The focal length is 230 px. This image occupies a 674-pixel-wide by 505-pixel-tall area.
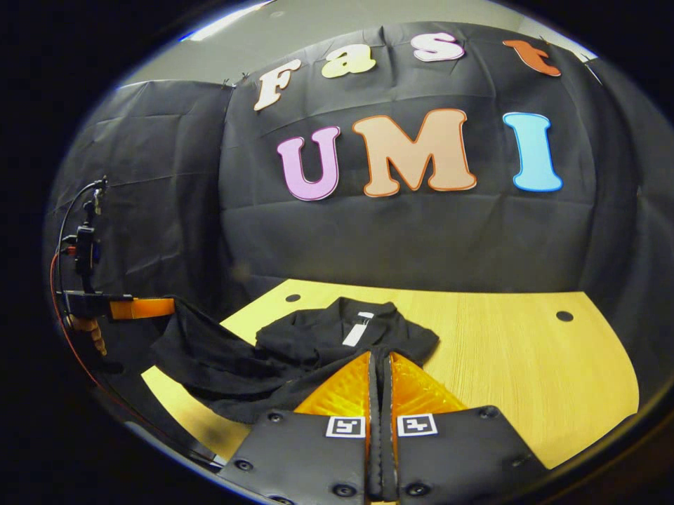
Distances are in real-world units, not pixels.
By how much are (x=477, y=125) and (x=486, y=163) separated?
14.5 cm

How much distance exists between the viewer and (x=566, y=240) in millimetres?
451

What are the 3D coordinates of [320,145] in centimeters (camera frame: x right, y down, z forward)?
(-7.4, -44.7, 76.9)

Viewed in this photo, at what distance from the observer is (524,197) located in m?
0.50

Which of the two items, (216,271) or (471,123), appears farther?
(216,271)

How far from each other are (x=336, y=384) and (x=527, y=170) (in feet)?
2.46

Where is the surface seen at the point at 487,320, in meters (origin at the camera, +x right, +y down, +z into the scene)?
(0.375, 0.189, 0.468)

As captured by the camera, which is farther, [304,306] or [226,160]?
[226,160]

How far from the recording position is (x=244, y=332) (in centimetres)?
60.6

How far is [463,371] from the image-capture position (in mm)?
330

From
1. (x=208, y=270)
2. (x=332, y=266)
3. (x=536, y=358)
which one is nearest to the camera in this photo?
(x=536, y=358)

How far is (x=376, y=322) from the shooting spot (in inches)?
21.18

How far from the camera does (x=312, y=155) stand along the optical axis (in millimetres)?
798

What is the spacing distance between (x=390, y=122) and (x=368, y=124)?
7.1cm

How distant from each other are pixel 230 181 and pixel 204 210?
206 millimetres

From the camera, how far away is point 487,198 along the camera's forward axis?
0.56 metres

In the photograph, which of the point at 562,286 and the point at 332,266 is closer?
the point at 562,286

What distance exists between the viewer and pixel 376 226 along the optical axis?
0.77m

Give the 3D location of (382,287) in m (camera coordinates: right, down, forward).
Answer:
(0.166, 0.142, 0.830)

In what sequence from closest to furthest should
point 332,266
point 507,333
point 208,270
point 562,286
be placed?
point 507,333, point 562,286, point 332,266, point 208,270

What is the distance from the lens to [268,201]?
3.133 feet

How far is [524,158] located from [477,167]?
162 millimetres

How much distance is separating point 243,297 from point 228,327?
1.989ft
